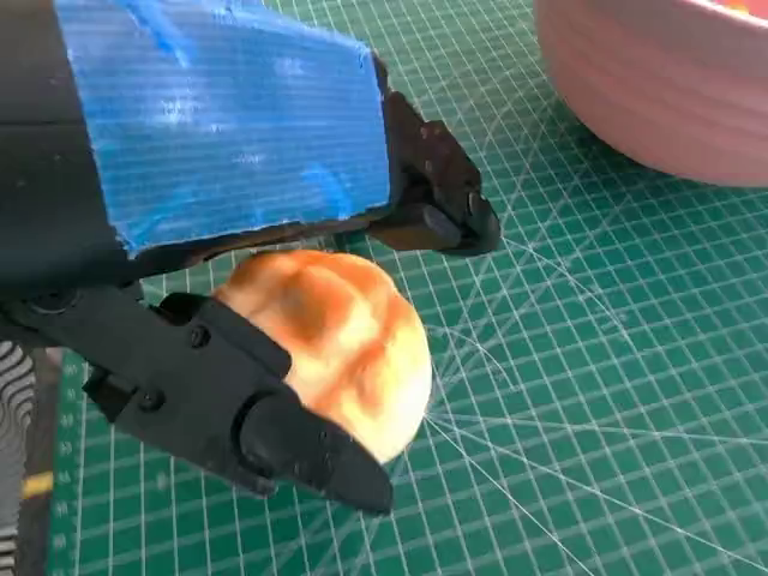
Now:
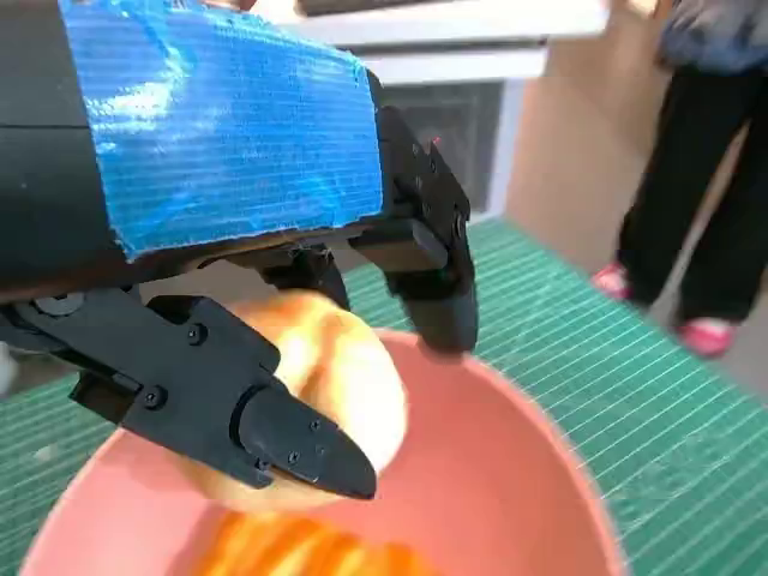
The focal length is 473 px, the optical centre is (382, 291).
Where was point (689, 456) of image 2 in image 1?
out of view
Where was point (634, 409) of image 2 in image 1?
out of view
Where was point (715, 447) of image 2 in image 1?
out of view
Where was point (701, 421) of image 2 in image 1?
out of view
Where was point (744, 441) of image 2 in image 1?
out of view
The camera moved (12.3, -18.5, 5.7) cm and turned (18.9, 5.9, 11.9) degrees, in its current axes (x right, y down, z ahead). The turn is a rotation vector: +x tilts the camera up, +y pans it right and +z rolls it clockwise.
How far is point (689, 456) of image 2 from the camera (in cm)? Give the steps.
Same point in image 1: out of view, so can't triangulate
Depth by eye: about 27.2 cm
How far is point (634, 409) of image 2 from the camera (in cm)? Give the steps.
Same point in image 1: out of view, so can't triangulate
Depth by eye: about 29.7 cm
